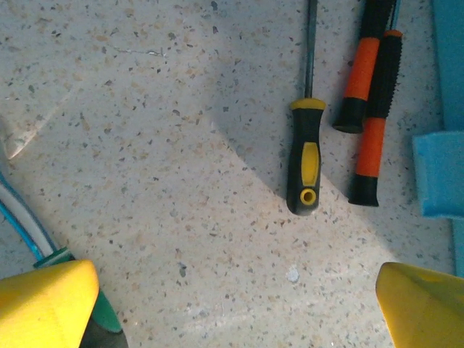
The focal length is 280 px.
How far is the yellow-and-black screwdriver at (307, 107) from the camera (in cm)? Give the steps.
Real size ~ 1.7 cm
Edge pixels: (290, 106), (324, 108)
Size in pixels = sqrt((324 - 290)**2 + (108 - 106)**2) = 34 px
Depth = focal length * real size / size in pixels = 280 * 1.7 / 34 = 14.0 cm
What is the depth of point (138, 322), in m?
0.154
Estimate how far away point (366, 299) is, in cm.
17.2
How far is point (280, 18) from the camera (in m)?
0.147
